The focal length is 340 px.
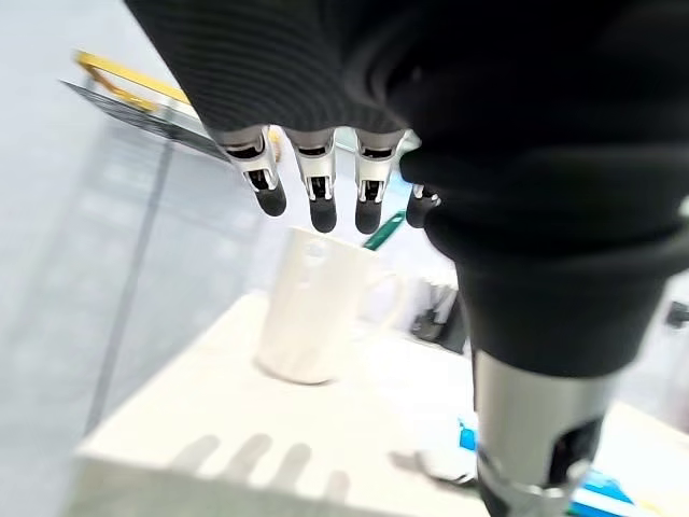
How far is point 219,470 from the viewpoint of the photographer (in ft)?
0.486

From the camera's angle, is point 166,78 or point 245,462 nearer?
point 245,462

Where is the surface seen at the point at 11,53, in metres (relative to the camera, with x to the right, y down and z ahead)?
(-0.568, -0.376, 0.547)

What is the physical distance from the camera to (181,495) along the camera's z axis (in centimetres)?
13.8

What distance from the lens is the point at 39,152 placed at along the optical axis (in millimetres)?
568

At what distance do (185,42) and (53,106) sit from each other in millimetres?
735

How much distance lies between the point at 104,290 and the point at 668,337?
118.1 cm

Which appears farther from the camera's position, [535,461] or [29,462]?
[29,462]

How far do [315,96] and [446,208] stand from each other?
3.7cm

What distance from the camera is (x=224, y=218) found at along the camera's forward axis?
0.621 meters

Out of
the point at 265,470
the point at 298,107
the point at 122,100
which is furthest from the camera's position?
the point at 122,100

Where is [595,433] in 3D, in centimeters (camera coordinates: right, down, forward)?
(5.4, 3.5, 7.5)

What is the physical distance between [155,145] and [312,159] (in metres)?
0.582

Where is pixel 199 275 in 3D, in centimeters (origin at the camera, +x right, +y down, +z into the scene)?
(-28.0, -0.6, 62.2)

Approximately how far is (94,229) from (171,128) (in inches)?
9.10

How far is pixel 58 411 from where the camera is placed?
0.602 metres

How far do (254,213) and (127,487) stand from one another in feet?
1.774

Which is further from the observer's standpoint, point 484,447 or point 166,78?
point 166,78

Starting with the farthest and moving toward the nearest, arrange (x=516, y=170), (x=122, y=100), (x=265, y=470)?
(x=122, y=100) > (x=265, y=470) > (x=516, y=170)

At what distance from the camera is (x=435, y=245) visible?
72 millimetres

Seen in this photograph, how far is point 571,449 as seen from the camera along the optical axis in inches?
2.82

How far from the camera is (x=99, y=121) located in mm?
578

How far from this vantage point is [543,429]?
67mm
